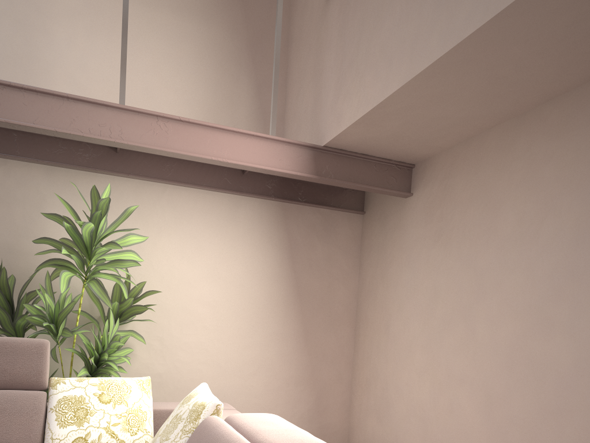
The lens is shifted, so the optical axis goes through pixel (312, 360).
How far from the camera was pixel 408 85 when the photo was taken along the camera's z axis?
7.94 ft

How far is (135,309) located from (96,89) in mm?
1560

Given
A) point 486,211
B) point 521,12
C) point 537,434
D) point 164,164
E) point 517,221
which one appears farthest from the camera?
point 164,164

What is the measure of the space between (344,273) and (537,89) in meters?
2.06

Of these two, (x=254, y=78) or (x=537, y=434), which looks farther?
(x=254, y=78)

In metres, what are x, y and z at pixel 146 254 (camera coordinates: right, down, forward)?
(-1.16, -0.74, 3.64)

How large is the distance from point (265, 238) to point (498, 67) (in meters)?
2.11

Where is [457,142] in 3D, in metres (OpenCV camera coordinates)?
(0.86, -1.30, 3.10)

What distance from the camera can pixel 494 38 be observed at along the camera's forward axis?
6.57 feet

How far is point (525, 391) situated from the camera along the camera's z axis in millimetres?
2570

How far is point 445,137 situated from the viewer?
303 centimetres

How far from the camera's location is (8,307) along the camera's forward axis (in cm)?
301

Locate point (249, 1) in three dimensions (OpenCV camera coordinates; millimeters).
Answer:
(-465, -2657, 3862)

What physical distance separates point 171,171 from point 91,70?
814 millimetres

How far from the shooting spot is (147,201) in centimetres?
362

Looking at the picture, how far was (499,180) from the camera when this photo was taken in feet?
9.15

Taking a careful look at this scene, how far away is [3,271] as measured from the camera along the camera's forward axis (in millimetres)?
2948

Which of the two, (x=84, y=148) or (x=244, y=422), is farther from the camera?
(x=84, y=148)

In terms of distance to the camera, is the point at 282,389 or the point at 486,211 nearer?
the point at 486,211

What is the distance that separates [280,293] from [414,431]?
147cm

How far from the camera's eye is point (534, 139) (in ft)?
8.42

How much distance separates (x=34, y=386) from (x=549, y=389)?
2.50 metres

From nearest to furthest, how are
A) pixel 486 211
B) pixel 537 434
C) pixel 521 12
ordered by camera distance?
pixel 521 12 → pixel 537 434 → pixel 486 211
